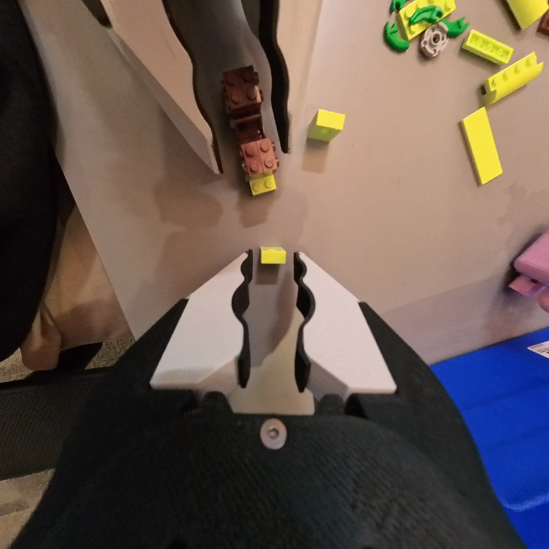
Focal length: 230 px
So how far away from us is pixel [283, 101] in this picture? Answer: Approximately 10.6 centimeters.
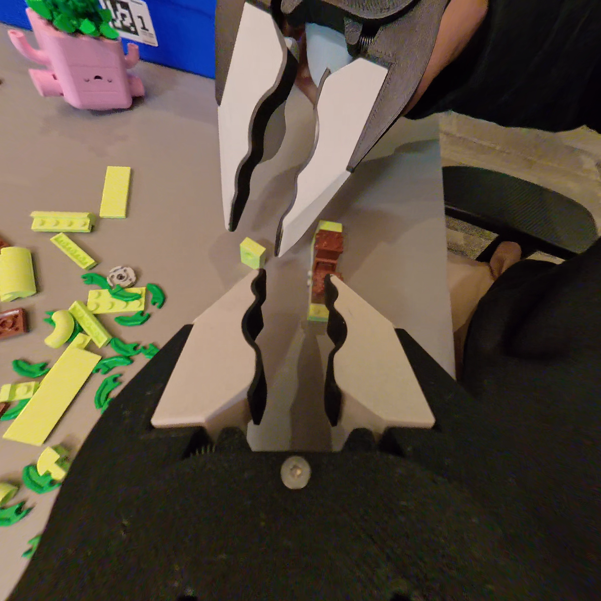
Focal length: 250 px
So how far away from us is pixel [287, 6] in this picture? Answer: Approximately 10.7 centimeters.
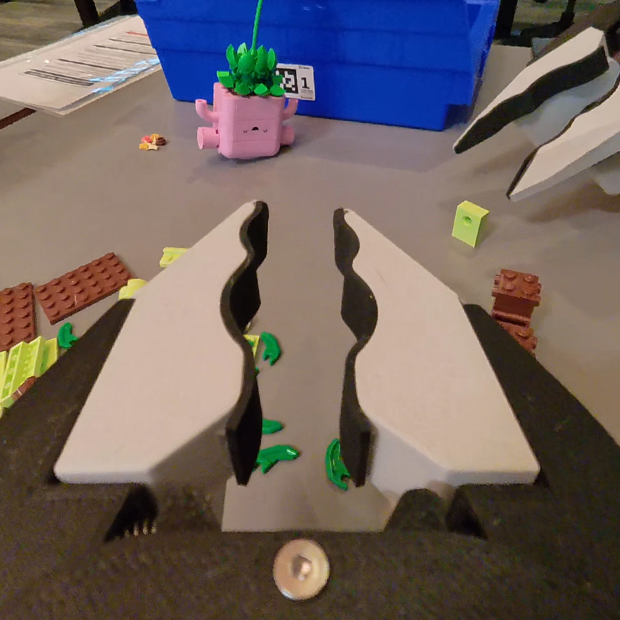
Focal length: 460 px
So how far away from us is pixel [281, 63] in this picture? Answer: Approximately 36.2 centimeters.
